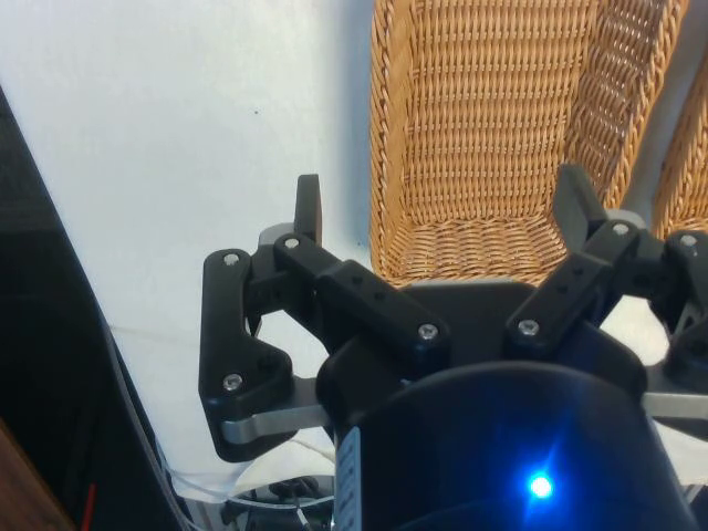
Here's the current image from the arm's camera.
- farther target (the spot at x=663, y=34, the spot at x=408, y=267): The spot at x=408, y=267.
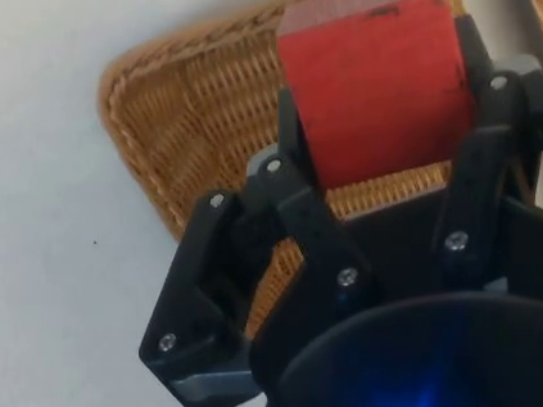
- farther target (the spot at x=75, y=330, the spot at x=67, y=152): The spot at x=75, y=330.
